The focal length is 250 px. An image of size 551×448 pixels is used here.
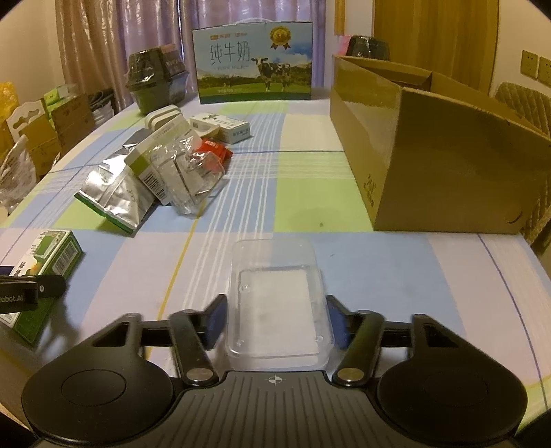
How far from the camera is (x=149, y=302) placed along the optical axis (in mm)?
174

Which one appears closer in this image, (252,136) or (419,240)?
(419,240)

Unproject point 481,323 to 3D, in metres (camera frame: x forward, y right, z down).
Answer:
(0.145, 0.163, 0.067)

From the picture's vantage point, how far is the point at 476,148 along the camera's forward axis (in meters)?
0.152

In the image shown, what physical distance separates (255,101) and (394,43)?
0.472 metres

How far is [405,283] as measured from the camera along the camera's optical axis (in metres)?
0.181

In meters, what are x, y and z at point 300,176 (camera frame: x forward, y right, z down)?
(0.297, 0.032, -0.072)

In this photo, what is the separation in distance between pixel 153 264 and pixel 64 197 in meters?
0.254

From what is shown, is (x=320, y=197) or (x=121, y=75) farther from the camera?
(x=121, y=75)

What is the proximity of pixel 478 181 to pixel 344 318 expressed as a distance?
189mm

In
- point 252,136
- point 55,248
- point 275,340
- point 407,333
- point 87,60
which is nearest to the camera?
point 407,333

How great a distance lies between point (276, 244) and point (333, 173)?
0.140 meters

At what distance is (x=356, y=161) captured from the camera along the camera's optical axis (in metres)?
0.278

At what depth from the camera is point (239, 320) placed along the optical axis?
0.146 metres

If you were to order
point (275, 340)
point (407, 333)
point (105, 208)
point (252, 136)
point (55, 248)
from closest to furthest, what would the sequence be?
point (407, 333) < point (275, 340) < point (55, 248) < point (105, 208) < point (252, 136)

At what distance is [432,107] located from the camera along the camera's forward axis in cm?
13.9

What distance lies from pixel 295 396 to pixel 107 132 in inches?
26.04

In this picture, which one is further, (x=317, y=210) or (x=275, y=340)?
(x=317, y=210)

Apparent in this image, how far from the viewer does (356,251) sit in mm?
208

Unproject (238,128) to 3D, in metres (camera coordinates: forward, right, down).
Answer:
(0.362, -0.054, -0.165)

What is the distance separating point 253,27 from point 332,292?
0.561 meters

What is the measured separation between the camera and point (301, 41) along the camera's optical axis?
44.4 centimetres

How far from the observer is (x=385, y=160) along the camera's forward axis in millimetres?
185
